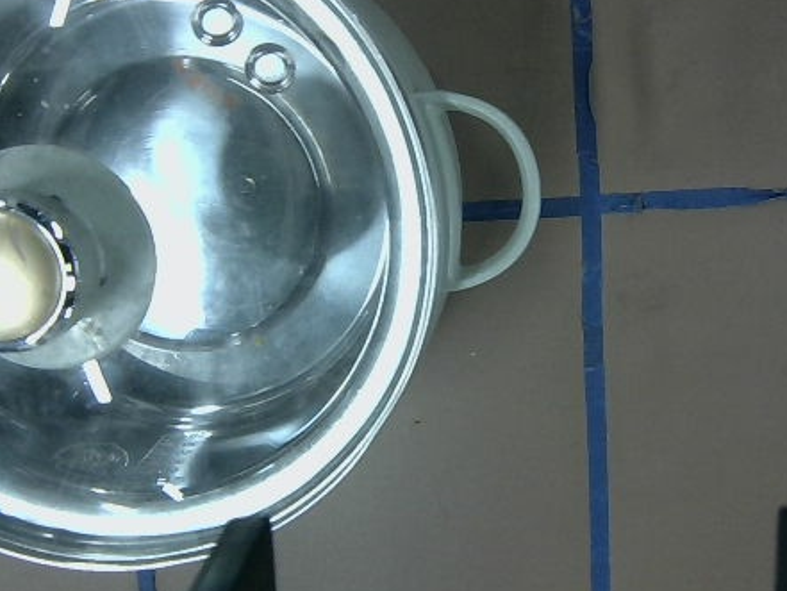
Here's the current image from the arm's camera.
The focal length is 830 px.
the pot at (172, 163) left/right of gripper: Left
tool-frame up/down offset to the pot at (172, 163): Up 6.4 cm
